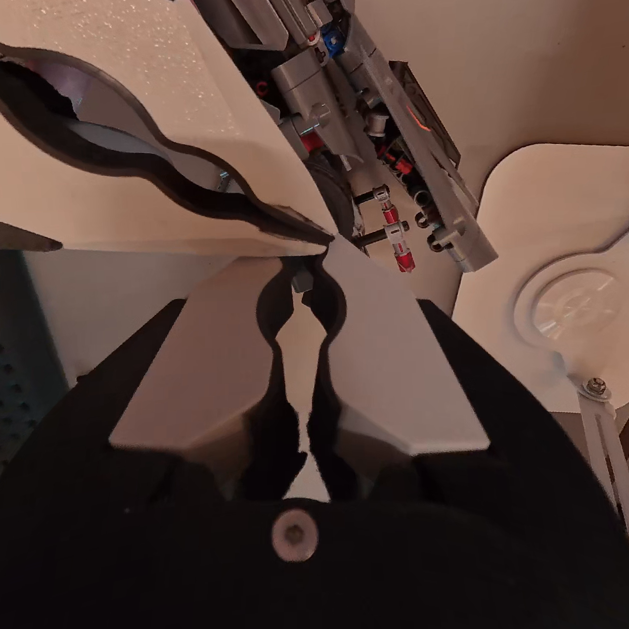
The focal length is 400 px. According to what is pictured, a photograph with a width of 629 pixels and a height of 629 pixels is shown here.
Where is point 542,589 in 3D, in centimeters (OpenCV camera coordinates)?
(2.6, 3.0, 5.1)

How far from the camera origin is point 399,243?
0.189m

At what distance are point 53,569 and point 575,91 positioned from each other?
30.0cm

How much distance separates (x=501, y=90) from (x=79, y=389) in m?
0.259

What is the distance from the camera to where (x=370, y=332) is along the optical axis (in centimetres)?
8.7

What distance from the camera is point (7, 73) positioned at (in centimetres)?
7.6

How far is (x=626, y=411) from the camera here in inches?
14.84

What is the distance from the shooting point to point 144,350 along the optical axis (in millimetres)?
81

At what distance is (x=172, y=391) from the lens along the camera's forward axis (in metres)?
0.074

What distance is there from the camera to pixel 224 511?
56mm

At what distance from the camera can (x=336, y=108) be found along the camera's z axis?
136mm

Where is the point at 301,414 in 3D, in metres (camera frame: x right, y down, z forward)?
(-0.013, 0.087, 0.383)

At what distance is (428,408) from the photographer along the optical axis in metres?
0.073

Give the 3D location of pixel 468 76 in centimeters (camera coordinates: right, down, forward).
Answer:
(8.9, -14.0, 21.8)
